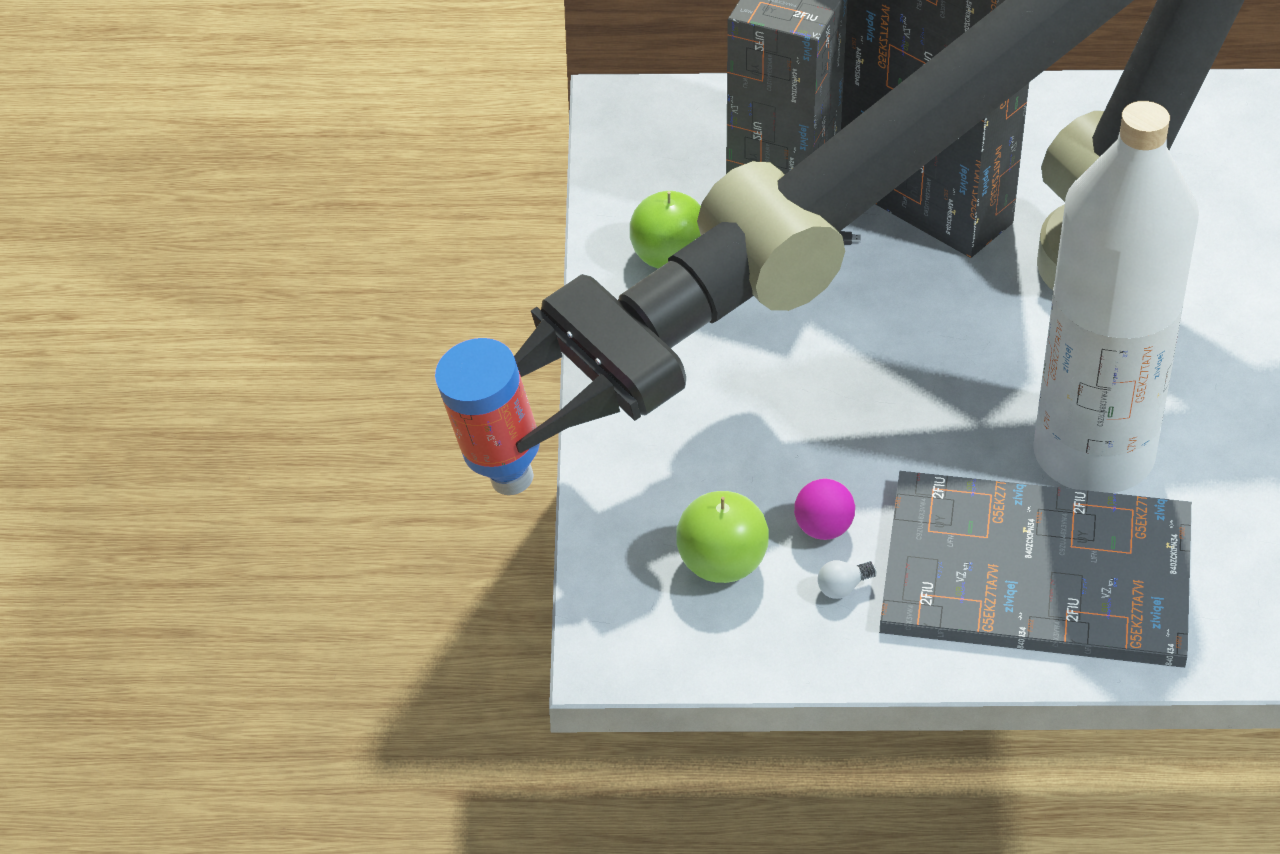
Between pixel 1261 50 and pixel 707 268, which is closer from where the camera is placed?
pixel 707 268

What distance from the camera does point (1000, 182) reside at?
209.2 cm

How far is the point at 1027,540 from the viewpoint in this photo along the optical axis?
1.90 m

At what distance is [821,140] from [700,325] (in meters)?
0.26

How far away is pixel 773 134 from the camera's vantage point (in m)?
2.07

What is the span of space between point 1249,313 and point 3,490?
1.36m

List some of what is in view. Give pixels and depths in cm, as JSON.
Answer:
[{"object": "ball", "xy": [824, 509], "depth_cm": 189.1}]

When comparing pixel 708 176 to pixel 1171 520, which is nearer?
pixel 1171 520

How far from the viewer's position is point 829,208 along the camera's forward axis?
6.217 feet

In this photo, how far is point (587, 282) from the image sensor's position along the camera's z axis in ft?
6.24

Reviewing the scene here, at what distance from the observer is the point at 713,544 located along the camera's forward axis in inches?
73.03

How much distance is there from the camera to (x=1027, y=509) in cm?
192.2

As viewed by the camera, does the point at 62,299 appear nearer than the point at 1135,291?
No

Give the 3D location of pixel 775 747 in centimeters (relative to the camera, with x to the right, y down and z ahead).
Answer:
(12.8, 30.4, 259.3)

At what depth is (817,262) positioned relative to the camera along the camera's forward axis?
1905mm

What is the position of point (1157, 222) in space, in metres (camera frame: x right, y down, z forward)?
(0.336, -0.133, 1.775)

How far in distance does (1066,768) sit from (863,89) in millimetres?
784

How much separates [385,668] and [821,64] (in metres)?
0.91
